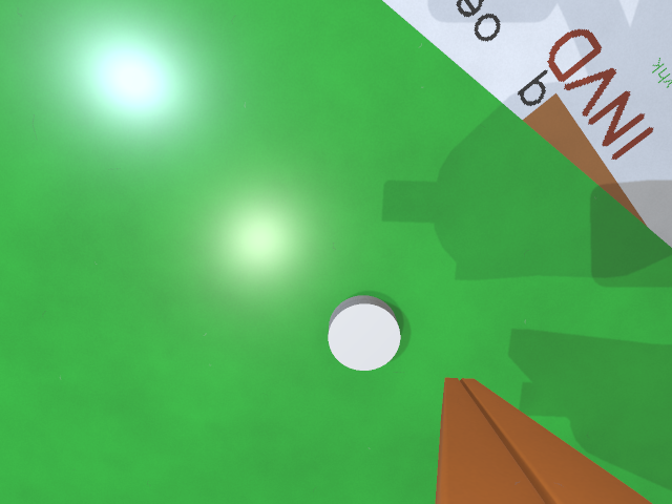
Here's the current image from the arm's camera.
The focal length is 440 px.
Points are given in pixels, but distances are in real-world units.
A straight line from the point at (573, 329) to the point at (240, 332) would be 155 mm long.
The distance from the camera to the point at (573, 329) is 207 mm.
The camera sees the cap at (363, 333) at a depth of 196 mm.
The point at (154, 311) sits 207 mm from the camera.
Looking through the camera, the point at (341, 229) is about 197 mm away.
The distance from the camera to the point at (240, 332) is 209 mm.
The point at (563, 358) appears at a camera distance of 210 mm.
